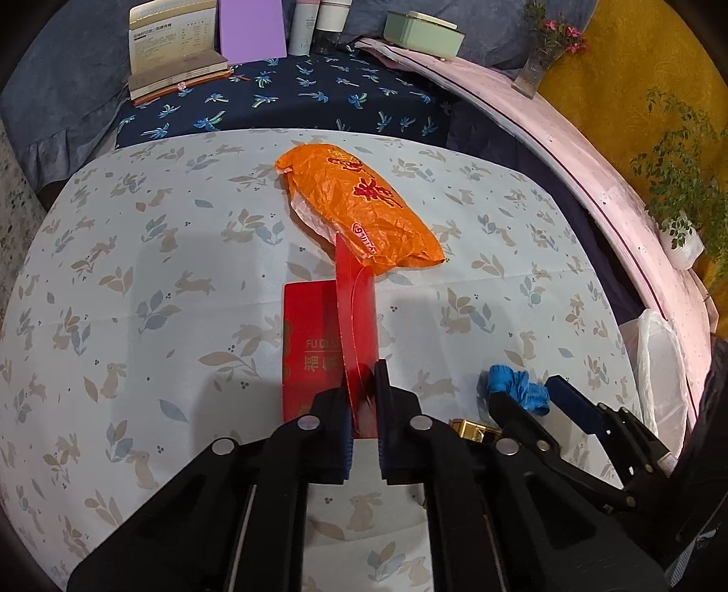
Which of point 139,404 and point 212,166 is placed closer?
point 139,404

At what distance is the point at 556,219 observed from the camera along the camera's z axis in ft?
0.988

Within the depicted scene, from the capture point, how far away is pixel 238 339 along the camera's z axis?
0.145 m

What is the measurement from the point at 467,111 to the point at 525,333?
624mm

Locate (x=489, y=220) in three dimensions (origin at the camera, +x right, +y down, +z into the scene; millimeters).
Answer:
(122, -73, 248)

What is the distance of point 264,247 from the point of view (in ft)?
0.588

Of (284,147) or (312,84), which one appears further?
(312,84)

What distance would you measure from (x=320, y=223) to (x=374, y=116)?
0.430m

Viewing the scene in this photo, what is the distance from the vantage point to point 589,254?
46.3 centimetres

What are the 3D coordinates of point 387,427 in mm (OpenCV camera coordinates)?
(7, 40, 78)

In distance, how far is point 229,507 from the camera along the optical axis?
0.048m

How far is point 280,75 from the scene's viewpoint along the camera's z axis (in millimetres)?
414

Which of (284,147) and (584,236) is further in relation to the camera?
(584,236)

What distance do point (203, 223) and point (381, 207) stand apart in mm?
131

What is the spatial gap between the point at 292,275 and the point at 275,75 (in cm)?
50.2

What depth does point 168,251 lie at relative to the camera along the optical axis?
0.161m

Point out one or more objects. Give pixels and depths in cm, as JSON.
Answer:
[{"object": "red envelope", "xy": [314, 346], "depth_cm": 14.2}, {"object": "orange bag", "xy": [364, 205], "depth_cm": 17.5}, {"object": "bench", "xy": [303, 95], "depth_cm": 37.6}]

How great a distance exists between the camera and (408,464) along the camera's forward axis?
2.57 inches
